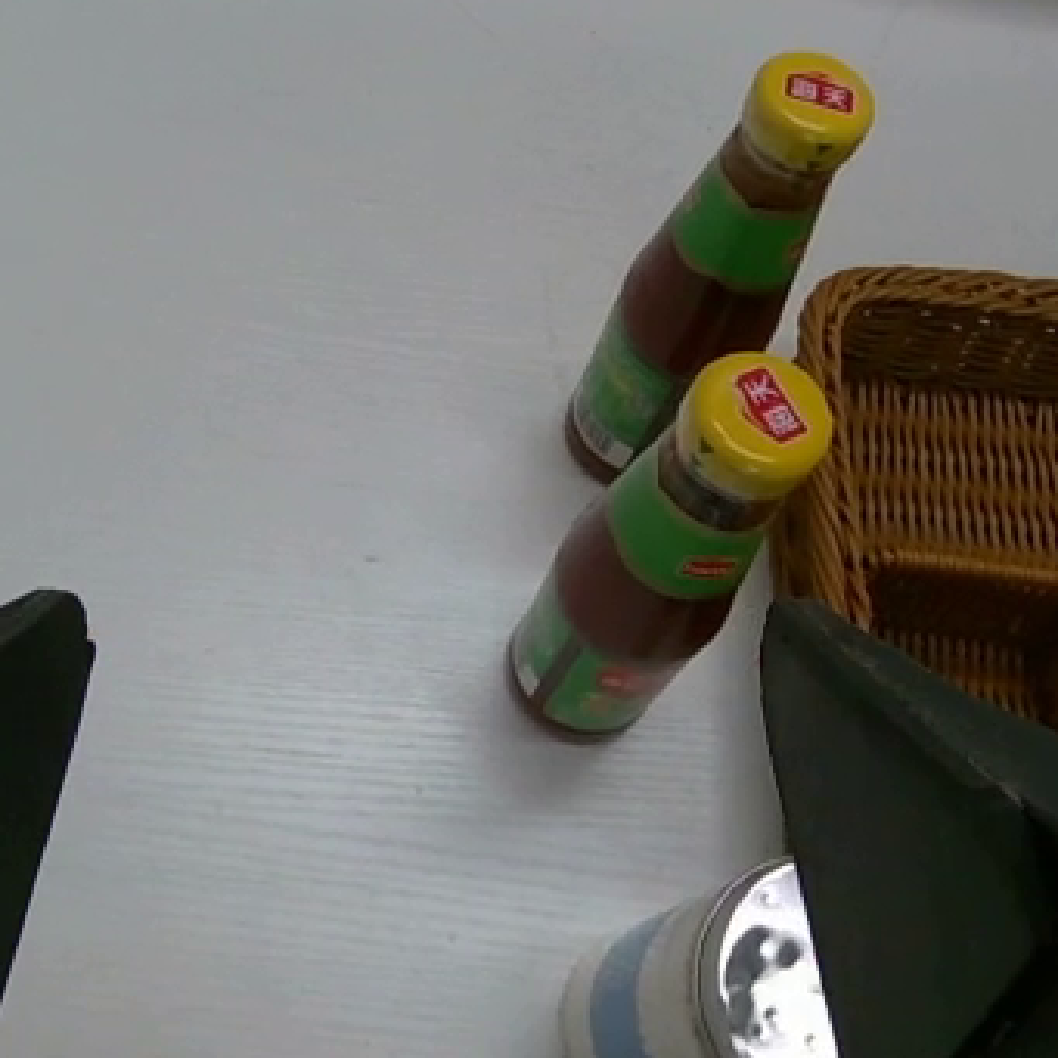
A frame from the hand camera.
**Question:** Quick one: is the bottle at pixel x=708, y=286 under 1 inch wide? Return a boolean.
**Answer:** False

**Question:** teleop here, will the yellow cap at pixel x=811, y=110 fit between the pads at 2 inches open? Return a boolean.
**Answer:** True

**Question:** Let me check the distance from the bottle at pixel x=708, y=286 to the yellow cap at pixel x=811, y=110. I need it in inches. Reply in plain English.
**Answer:** The distance is about 2.6 inches.

